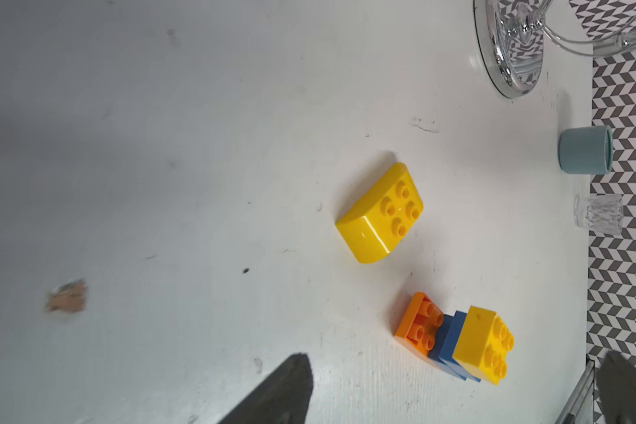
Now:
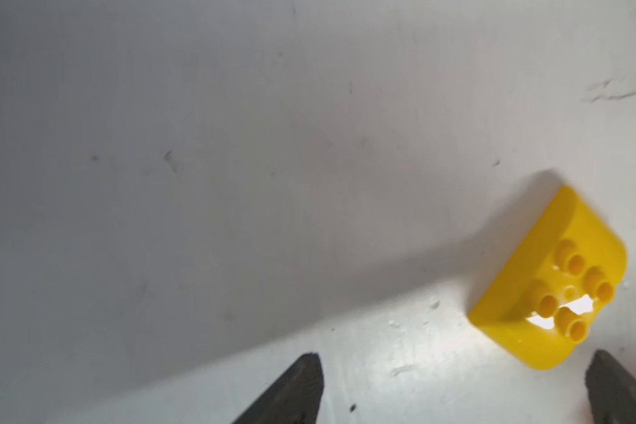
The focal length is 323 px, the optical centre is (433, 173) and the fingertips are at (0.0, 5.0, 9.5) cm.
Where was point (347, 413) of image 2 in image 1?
[243, 274]
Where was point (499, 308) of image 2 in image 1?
[361, 211]
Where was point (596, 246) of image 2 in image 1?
[413, 191]
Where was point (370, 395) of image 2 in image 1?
[262, 264]
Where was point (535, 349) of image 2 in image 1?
[371, 243]
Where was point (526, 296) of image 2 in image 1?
[379, 204]
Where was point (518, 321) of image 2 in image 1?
[371, 218]
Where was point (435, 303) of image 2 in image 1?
[319, 207]
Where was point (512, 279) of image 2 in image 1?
[369, 199]
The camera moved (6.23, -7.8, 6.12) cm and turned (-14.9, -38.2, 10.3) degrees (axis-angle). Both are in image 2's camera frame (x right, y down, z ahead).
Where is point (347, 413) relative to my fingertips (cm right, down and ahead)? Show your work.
In image 1: (243, 274)
Lens distortion: small
Corrected for the turn = (243, 274) rotated by (14.9, 38.2, -10.3) degrees = (490, 187)
Parallax in y = 187 - 413 = -226 px
Pixels from centre = 187 - 173 = 14 px
Depth = (focal length * move down - pixels from centre * move ahead) / parallax = (323 * (-7.8) - 14 * 6.12) / (-226) = (-2519.4 - 85.68) / (-226) = -2605.08 / (-226) = 11.5 cm
Right of the camera ~ -3.1 cm
Down from the camera ~ 8.0 cm
Offset = (right, down, depth) - fingertips = (-3.1, 8.0, 11.5) - (0.0, 5.0, 9.5) = (-3.1, 3.0, 2.0) cm
Would the fingertips close on that exact spot? no
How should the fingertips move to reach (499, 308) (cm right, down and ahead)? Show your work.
In image 1: (361, 211)
Lens distortion: small
Corrected for the turn = (361, 211) rotated by (14.9, 38.2, -10.3) degrees = (589, 115)
Parallax in y = 115 - 308 = -193 px
Pixels from centre = 115 - 173 = -58 px
Depth = (focal length * move down - pixels from centre * move ahead) / parallax = (323 * (-7.8) - (-58) * 6.12) / (-193) = (-2519.4 - (-354.96)) / (-193) = -2164.44 / (-193) = 11.2 cm
Right of the camera ~ 2.2 cm
Down from the camera ~ 4.4 cm
Offset = (right, down, depth) - fingertips = (2.2, 4.4, 11.2) - (0.0, 5.0, 9.5) = (2.2, -0.6, 1.7) cm
Would the fingertips close on that exact spot? no
